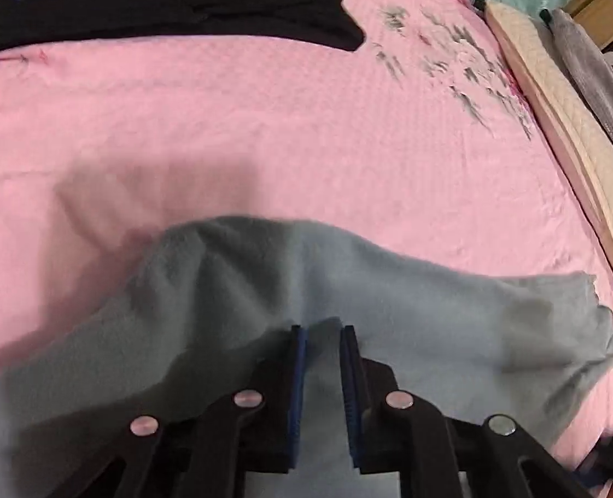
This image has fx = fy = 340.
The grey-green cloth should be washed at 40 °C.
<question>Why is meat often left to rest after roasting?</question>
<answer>Resting helps the meat keep its juices when it is cut.</answer>
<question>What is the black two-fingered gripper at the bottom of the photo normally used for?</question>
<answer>It is used for grasping and picking up objects.</answer>
<question>Please report the distance between the lens and the point at pixel [586, 165].</question>
<answer>About 16.0 inches.</answer>
<question>what is distance of the point at pixel [427, 318] to the camera</question>
<answer>It's about 6.3 inches away.</answer>
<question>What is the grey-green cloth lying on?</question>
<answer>It is lying on a pink fabric cover that looks like bedding.</answer>
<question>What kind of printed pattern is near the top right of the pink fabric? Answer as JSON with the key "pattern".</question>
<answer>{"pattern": "floral"}</answer>
<question>The spot at [451, 87] closer than 20 inches to the lens?</question>
<answer>Yes.</answer>
<question>Please identify which of the spot at [127, 402] and the pink bedspread at pixel [263, 122] is nearest the camera.</question>
<answer>It's the spot at [127, 402].</answer>
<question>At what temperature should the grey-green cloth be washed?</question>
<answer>The grey-green cloth should be washed at 40 °C.</answer>
